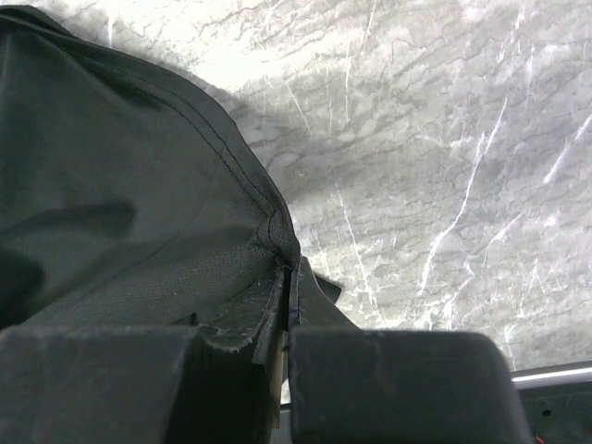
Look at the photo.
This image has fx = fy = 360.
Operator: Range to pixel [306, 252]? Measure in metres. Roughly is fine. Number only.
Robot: 0.25
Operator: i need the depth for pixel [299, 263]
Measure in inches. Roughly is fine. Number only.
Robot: 5
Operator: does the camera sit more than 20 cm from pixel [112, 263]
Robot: Yes
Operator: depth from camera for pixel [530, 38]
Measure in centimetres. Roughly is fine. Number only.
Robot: 20
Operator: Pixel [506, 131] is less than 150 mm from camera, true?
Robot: No
